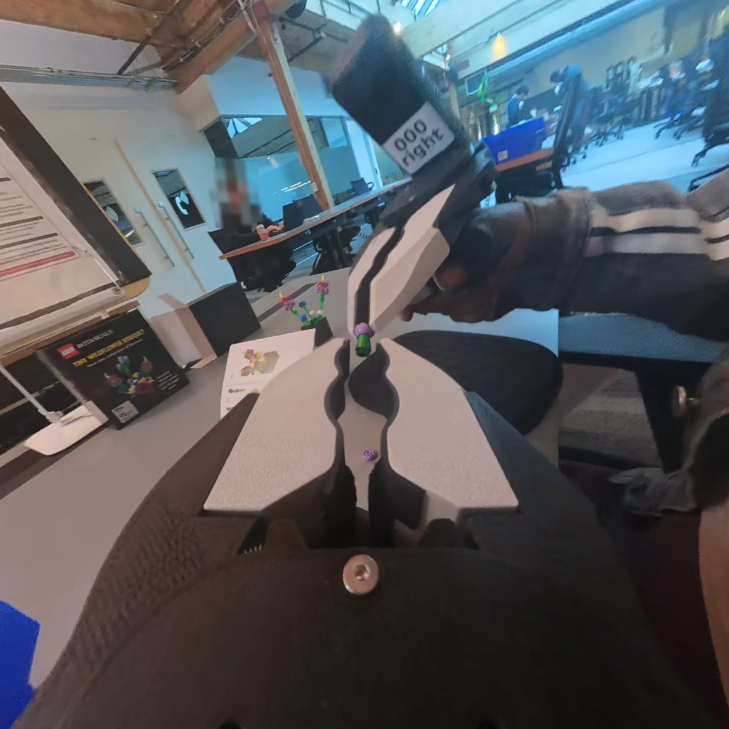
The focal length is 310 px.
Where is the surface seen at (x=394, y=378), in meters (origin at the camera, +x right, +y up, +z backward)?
(0.010, -0.005, -0.101)

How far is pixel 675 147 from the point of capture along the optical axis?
3.904 m

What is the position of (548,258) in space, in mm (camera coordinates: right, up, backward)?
(130, 75, -216)

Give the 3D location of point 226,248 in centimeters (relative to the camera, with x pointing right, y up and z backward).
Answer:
(-138.7, 115.8, -306.5)

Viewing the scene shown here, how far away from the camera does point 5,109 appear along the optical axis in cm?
45.4

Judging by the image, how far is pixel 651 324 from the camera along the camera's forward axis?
0.342 meters

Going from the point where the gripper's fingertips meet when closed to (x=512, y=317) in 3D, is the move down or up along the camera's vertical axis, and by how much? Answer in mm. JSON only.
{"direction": "up", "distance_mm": 45}

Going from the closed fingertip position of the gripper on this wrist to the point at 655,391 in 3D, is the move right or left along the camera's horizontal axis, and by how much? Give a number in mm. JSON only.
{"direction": "right", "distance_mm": 325}

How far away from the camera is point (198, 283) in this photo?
195.33 inches

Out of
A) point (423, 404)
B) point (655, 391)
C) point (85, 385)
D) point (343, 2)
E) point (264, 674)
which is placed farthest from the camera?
point (343, 2)

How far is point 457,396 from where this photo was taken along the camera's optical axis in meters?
0.093

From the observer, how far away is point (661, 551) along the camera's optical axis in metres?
0.179

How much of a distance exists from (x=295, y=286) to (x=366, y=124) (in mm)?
726

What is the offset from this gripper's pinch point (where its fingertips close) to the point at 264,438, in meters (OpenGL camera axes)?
(-0.025, -0.029, 0.065)

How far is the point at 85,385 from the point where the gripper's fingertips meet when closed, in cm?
44.1

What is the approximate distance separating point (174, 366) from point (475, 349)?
1.462ft

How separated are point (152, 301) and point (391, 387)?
5325 millimetres

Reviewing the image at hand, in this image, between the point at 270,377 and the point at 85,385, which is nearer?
the point at 270,377

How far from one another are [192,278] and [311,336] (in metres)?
5.455

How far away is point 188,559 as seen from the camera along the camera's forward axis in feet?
0.181

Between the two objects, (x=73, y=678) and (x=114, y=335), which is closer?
(x=73, y=678)

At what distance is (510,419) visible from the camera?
20.5 centimetres

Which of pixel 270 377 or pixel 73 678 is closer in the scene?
pixel 73 678

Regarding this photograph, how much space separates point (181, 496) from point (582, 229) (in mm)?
261

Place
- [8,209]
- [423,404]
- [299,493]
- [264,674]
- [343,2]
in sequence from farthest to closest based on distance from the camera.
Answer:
[343,2]
[8,209]
[423,404]
[299,493]
[264,674]

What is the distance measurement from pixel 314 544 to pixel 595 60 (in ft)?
24.765

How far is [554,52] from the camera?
487.5 centimetres
